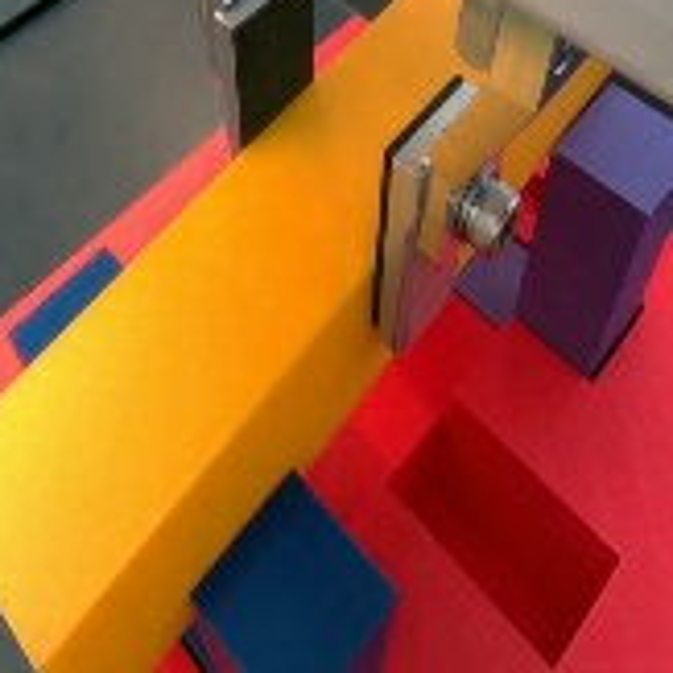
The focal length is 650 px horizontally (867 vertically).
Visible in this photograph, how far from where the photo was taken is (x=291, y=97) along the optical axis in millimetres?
145

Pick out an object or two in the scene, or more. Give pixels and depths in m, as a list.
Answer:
- bar [204, 390]: 0.112 m
- board [670, 637]: 0.175 m

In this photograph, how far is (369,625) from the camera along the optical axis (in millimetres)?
124

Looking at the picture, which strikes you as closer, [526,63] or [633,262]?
[526,63]

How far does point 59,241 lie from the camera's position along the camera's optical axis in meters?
0.324

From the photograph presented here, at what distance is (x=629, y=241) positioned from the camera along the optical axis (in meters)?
0.180

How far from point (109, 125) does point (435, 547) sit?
0.273 m

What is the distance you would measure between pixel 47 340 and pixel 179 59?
0.269 metres

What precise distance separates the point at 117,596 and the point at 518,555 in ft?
0.538

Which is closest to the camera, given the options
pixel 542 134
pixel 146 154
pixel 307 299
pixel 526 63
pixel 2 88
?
pixel 526 63

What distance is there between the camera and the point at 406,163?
10.7 centimetres

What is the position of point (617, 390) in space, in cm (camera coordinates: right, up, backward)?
(9.1, -1.3, -21.3)

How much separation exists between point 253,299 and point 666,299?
0.169m

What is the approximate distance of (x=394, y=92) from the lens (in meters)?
0.148

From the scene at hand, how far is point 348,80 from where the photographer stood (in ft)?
0.492

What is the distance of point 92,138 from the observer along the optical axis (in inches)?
14.16

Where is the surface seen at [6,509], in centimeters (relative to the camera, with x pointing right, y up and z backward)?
(-5.4, -2.1, -10.2)

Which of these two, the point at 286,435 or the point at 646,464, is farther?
the point at 646,464
